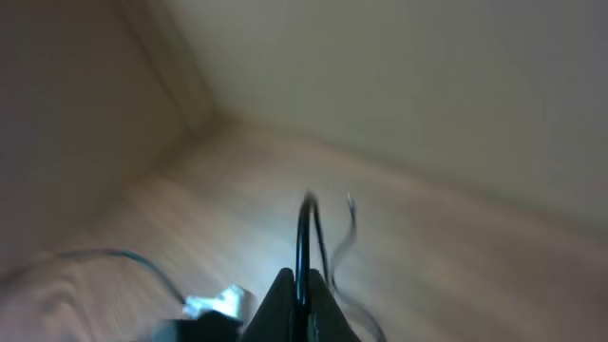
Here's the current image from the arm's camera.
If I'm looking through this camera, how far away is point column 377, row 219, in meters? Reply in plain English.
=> The distance from the camera to point column 377, row 219 is 0.558 meters.
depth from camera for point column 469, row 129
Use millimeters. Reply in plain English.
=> The camera sees point column 469, row 129 at a depth of 473 millimeters.
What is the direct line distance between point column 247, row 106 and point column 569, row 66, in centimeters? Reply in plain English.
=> The vector from point column 247, row 106 to point column 569, row 66 has a length of 69.9 centimeters.
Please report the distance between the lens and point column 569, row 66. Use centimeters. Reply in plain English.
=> Measured from the camera, point column 569, row 66 is 33.8 centimeters away.
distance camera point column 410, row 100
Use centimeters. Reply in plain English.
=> The range from the camera to point column 410, row 100 is 50.7 centimeters.
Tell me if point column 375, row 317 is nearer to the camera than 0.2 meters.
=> no
